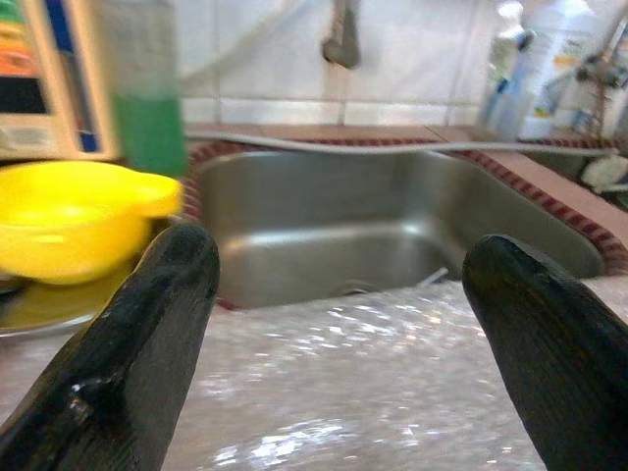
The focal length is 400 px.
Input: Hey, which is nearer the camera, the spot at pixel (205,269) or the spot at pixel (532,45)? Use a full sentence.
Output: The spot at pixel (205,269) and the spot at pixel (532,45) differ in depth, and the closer of them is the spot at pixel (205,269).
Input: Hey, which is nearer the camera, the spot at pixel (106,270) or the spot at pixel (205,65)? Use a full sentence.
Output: The spot at pixel (106,270) and the spot at pixel (205,65) differ in depth, and the closer of them is the spot at pixel (106,270).
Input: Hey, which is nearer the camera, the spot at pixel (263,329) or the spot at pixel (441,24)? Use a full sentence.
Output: The spot at pixel (263,329) and the spot at pixel (441,24) differ in depth, and the closer of them is the spot at pixel (263,329).
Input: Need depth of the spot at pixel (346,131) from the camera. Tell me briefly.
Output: The depth of the spot at pixel (346,131) is 604 millimeters.
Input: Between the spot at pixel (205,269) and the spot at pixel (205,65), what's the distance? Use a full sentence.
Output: The straight-line distance between the spot at pixel (205,269) and the spot at pixel (205,65) is 510 millimeters.
